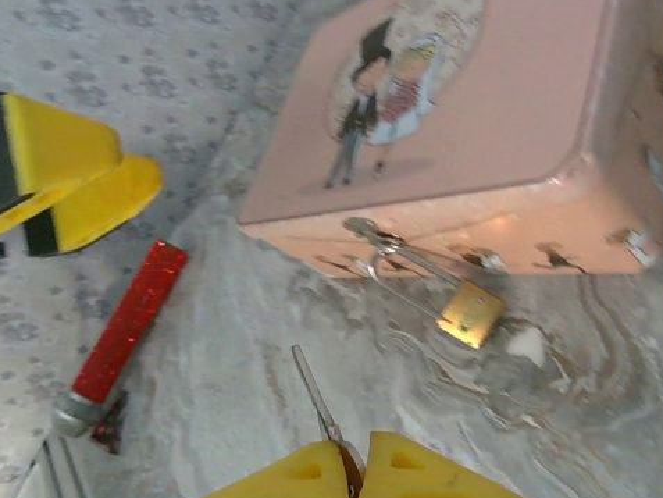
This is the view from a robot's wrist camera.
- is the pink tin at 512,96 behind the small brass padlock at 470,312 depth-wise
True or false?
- false
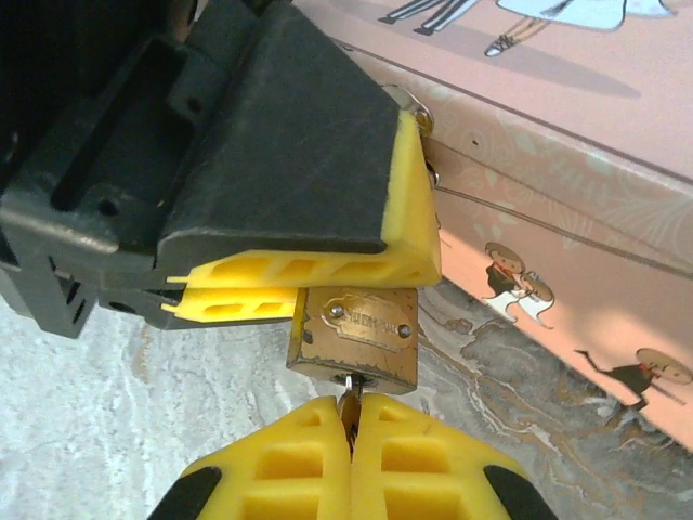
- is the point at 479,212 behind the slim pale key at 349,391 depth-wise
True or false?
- true
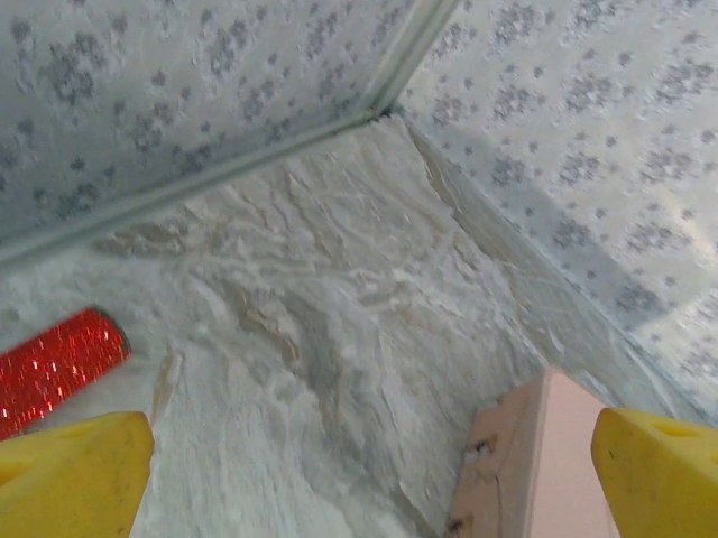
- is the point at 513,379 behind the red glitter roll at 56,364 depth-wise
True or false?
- true
